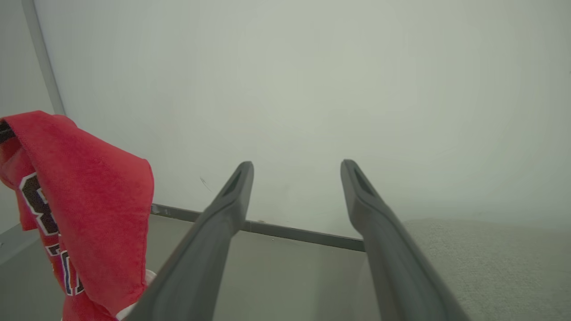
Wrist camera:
Compute the depth of the surface at (x=92, y=200) in camera coordinates. [centimetres]
about 23.8 cm
What's the 3D distance the surface at (x=143, y=121) to the surface at (x=504, y=206) in centimetres?
about 112.8 cm
How much farther off is the surface at (x=192, y=179) than the surface at (x=440, y=178) in centimetres?
about 16.2 cm
Say the depth of the surface at (x=143, y=121). [centimetres]
about 70.3 cm
